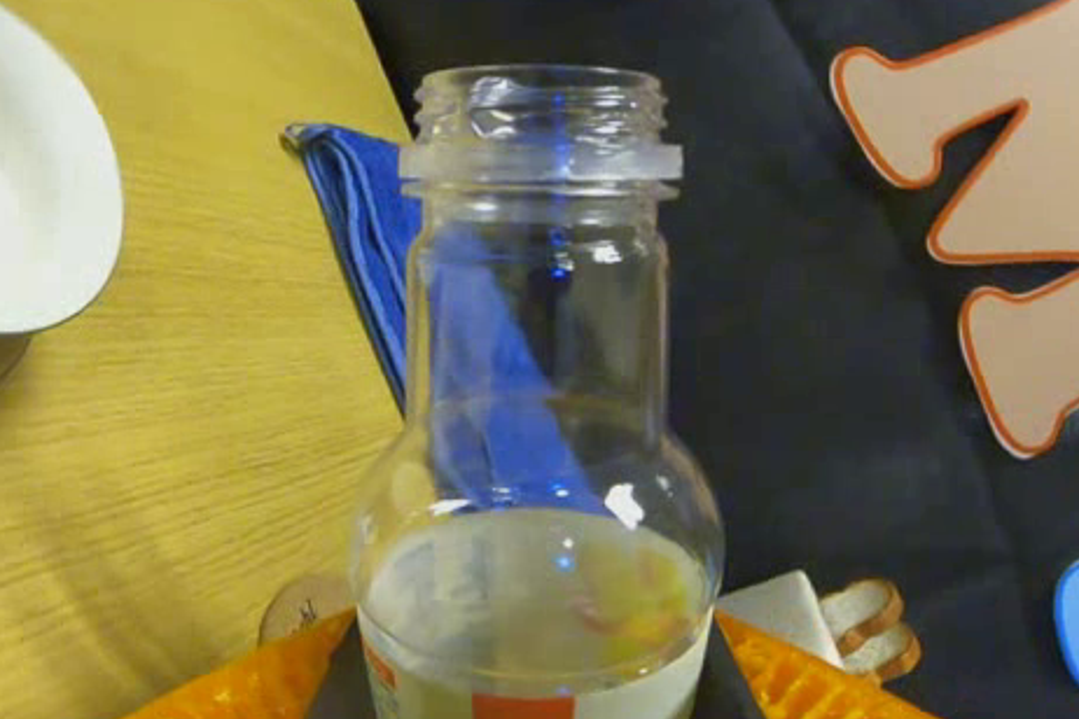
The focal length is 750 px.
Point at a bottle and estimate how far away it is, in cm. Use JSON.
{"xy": [540, 531], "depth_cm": 9.0}
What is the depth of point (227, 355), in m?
0.262
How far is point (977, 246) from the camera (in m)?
0.467
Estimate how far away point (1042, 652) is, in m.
0.431
